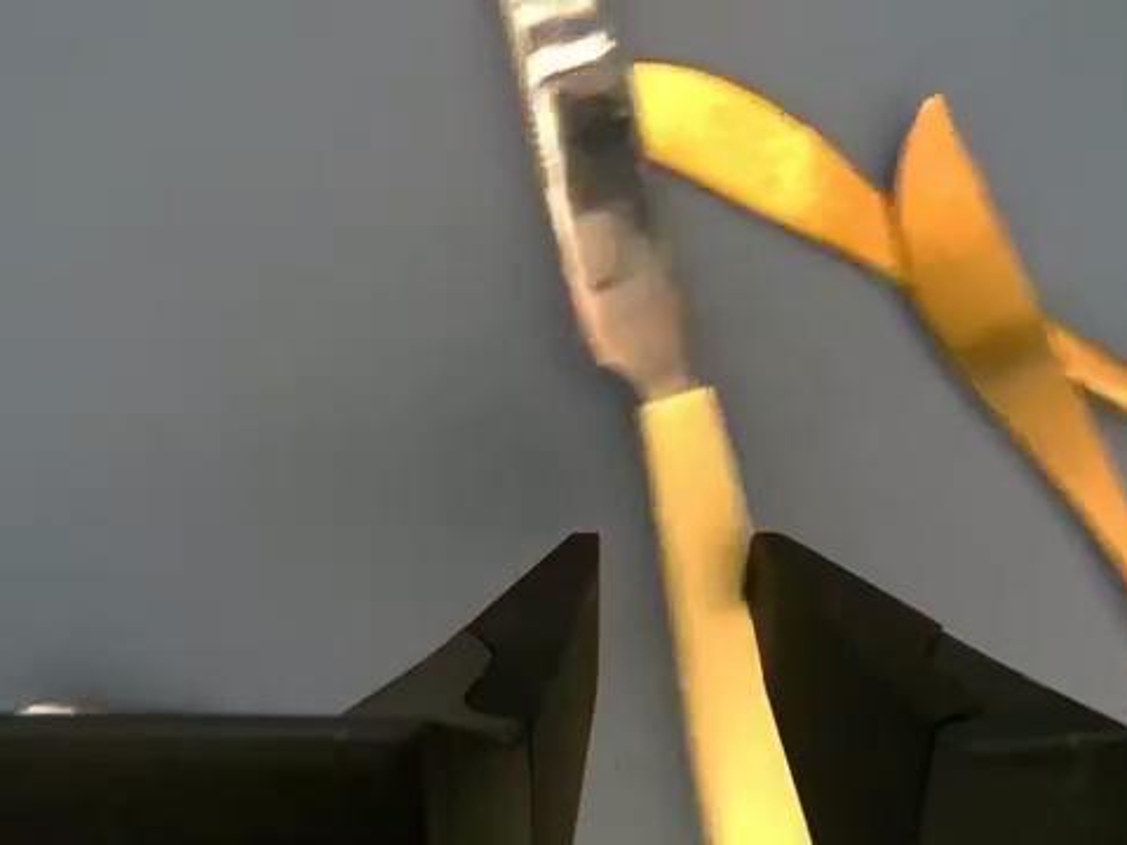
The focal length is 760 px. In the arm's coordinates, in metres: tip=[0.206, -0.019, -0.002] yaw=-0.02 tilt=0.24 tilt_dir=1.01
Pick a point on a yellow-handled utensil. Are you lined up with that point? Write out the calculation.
Yellow-handled utensil: at (696, 613)
Where the gripper would land: (663, 548)
Offset right in the image ~ 0.005 m
Offset up in the image ~ -0.011 m
Image right, in the arm's axes = (cos(yaw), sin(yaw)) = (cos(-0.02), sin(-0.02)) = (1.000, -0.020)
Image up, in the arm's axes = (-sin(yaw), cos(yaw)) = (0.020, 1.000)
Move = offset right * image right + offset up * image up = 0.005 * (1.000, -0.020) + (-0.011) * (0.020, 1.000) = (0.005, -0.011) m
Goal = tip + move = (0.206, -0.019) + (0.005, -0.011) = (0.211, -0.030) m
Distance to move = sqrt(0.005**2 + (-0.011)**2) = 0.012 m
Lined up (within 0.02 m)? 0.012 < 0.02, so yes
